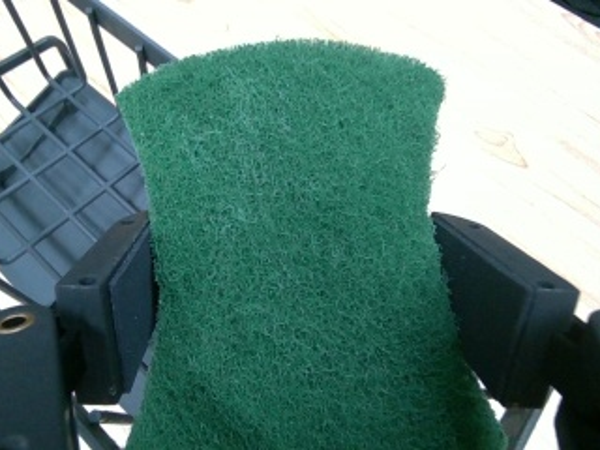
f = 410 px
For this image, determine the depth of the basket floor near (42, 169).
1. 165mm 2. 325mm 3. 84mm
1.
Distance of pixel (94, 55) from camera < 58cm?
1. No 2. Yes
2.
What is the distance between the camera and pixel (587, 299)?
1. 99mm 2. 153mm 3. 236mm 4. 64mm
3.
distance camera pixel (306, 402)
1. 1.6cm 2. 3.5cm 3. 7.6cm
3.
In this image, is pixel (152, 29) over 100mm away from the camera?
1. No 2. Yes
2.
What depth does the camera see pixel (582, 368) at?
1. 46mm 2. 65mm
2.
